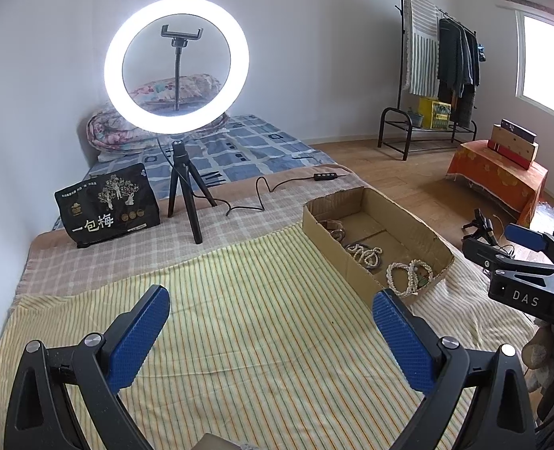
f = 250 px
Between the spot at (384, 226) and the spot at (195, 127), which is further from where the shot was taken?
spot at (384, 226)

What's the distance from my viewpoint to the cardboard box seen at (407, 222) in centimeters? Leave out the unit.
42.8

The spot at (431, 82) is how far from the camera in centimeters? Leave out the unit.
155.8

